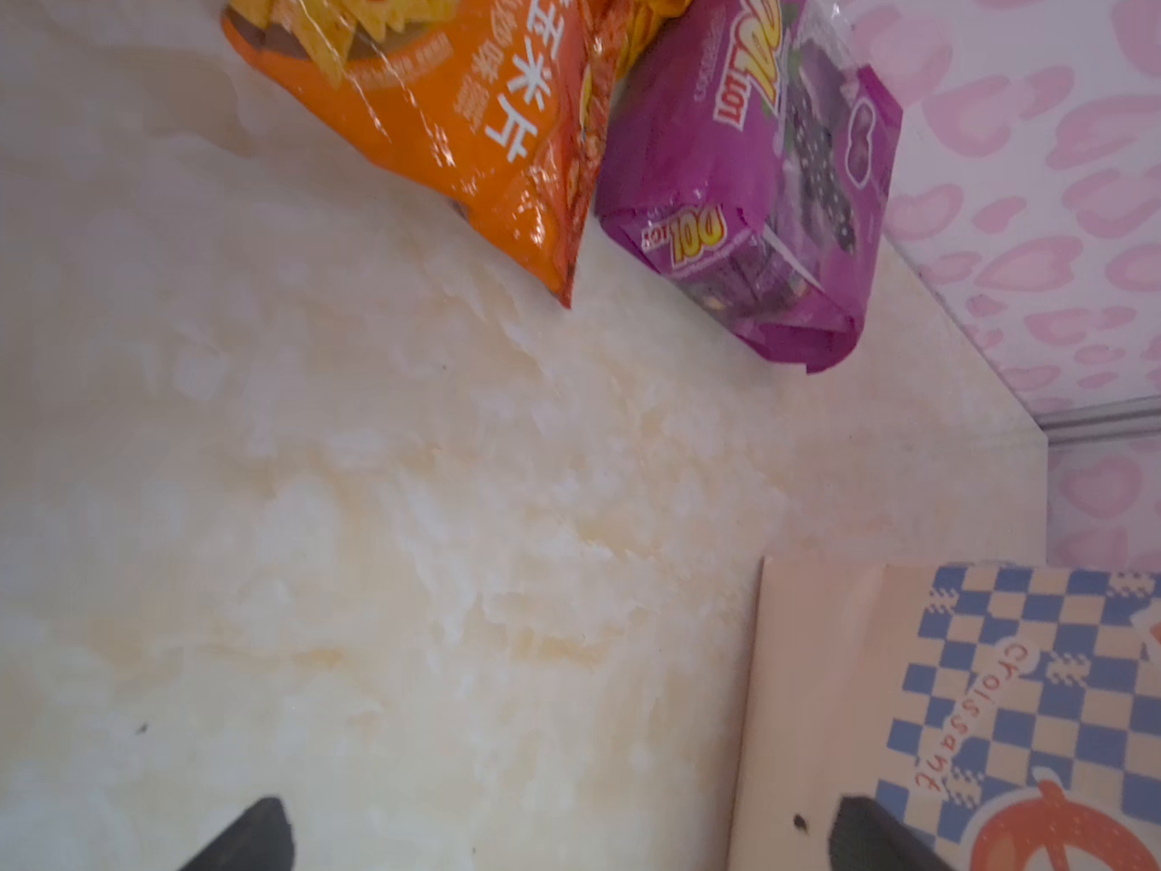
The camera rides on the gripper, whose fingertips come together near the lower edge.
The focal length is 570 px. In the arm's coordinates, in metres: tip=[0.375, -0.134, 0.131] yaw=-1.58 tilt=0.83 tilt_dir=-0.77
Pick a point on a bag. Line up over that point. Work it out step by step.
Bag: at (1047, 699)
Where the gripper would land: (328, 699)
Offset right in the image: about 0.207 m
Offset up in the image: about -0.004 m
Image right, in the arm's axes = (cos(yaw), sin(yaw)) = (cos(-1.58), sin(-1.58)) = (-0.009, -1.000)
Image up, in the arm's axes = (-sin(yaw), cos(yaw)) = (1.000, -0.009)
Move = offset right * image right + offset up * image up = 0.207 * (-0.009, -1.000) + (-0.004) * (1.000, -0.009) = (-0.006, -0.207) m
New position = tip + move = (0.375, -0.134) + (-0.006, -0.207) = (0.369, -0.341) m
Distance to move = sqrt((-0.006)^2 + (-0.207)^2) = 0.207 m
Lined up before the move (within 0.02 m)? 0.207 >= 0.02, so no
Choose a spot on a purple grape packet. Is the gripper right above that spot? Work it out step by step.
Purple grape packet: at (762, 193)
Where the gripper would land: (328, 699)
Offset right in the image: about 0.150 m
Offset up in the image: about 0.188 m
Image right, in the arm's axes = (cos(yaw), sin(yaw)) = (cos(-1.58), sin(-1.58)) = (-0.009, -1.000)
Image up, in the arm's axes = (-sin(yaw), cos(yaw)) = (1.000, -0.009)
Move = offset right * image right + offset up * image up = 0.150 * (-0.009, -1.000) + 0.188 * (1.000, -0.009) = (0.187, -0.152) m
New position = tip + move = (0.375, -0.134) + (0.187, -0.152) = (0.562, -0.286) m
Distance to move = sqrt(0.187^2 + (-0.152)^2) = 0.241 m
Lined up (within 0.02 m)? 0.241 >= 0.02, so no
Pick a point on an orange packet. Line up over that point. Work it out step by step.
Orange packet: at (468, 105)
Where the gripper would land: (328, 699)
Offset right in the image: about 0.025 m
Offset up in the image: about 0.183 m
Image right, in the arm's axes = (cos(yaw), sin(yaw)) = (cos(-1.58), sin(-1.58)) = (-0.009, -1.000)
Image up, in the arm's axes = (-sin(yaw), cos(yaw)) = (1.000, -0.009)
Move = offset right * image right + offset up * image up = 0.025 * (-0.009, -1.000) + 0.183 * (1.000, -0.009) = (0.183, -0.027) m
New position = tip + move = (0.375, -0.134) + (0.183, -0.027) = (0.558, -0.161) m
Distance to move = sqrt(0.183^2 + (-0.027)^2) = 0.185 m
Lined up before the move (within 0.02 m)? 0.185 >= 0.02, so no
